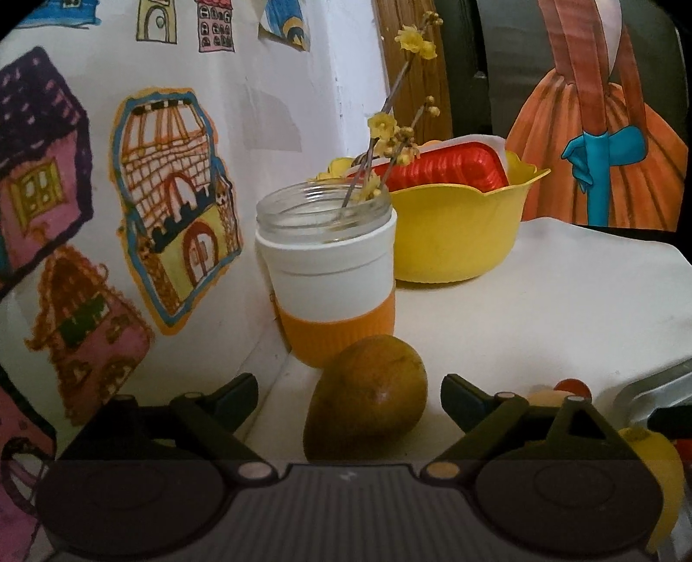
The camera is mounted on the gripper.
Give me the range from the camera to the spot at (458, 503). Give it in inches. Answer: 1.8 inches.
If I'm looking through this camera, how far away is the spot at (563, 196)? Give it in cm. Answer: 55.1 centimeters.
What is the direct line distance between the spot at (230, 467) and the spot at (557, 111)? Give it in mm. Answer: 725 millimeters.
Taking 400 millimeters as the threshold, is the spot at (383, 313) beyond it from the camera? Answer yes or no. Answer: No.
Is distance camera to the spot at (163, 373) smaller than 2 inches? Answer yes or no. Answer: No.
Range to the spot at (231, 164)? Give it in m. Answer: 0.159 meters.
